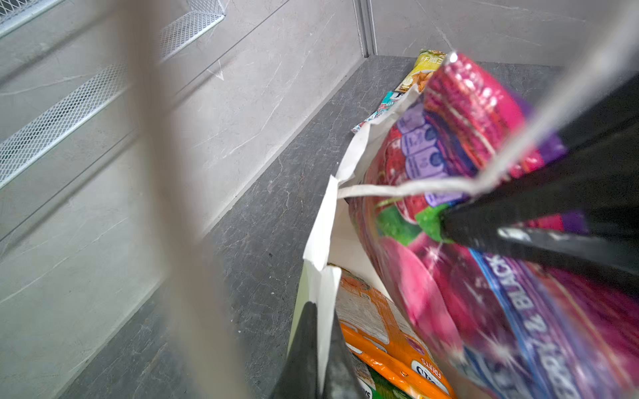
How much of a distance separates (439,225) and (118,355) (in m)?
0.590

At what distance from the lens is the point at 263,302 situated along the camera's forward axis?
14.69 inches

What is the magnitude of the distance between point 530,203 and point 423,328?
0.060 metres

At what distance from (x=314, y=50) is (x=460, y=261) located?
2.037ft

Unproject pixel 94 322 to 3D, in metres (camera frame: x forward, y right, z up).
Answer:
(0.431, -0.434, -0.240)

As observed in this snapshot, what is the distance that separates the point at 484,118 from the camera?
65 millimetres

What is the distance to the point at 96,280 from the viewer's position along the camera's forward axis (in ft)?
1.350

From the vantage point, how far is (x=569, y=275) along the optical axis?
0.234ft

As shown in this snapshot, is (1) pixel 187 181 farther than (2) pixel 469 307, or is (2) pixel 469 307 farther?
(1) pixel 187 181

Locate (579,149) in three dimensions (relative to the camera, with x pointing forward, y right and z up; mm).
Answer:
(57, 66, 9)

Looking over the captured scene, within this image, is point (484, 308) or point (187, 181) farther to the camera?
point (187, 181)

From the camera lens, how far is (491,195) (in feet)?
0.230

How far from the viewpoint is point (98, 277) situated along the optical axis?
16.21 inches

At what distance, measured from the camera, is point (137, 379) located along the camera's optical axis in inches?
14.70

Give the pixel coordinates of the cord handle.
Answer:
(398, 188)

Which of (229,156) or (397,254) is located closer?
(397,254)

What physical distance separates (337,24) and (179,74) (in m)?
0.432

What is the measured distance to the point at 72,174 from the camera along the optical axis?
0.342 metres
